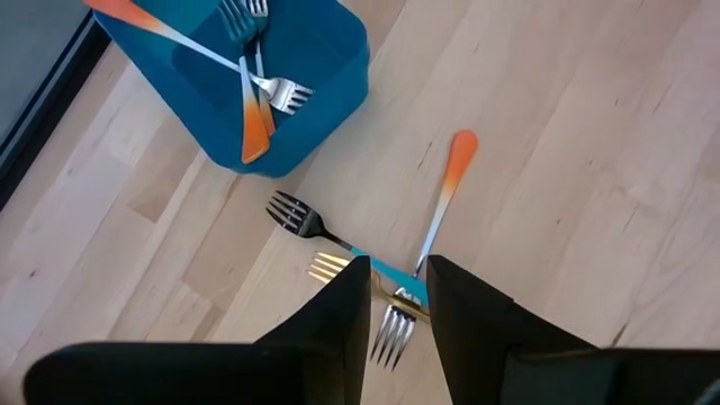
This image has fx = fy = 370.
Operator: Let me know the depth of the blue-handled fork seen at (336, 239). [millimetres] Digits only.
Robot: 266
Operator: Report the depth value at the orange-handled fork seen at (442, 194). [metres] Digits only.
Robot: 0.261
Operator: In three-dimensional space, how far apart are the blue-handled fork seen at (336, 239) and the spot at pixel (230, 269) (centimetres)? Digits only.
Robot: 8.8
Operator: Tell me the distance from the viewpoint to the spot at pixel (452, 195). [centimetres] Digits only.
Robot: 26.1
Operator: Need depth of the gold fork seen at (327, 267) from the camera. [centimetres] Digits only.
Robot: 26.6
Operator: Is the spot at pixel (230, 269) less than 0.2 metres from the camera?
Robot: No
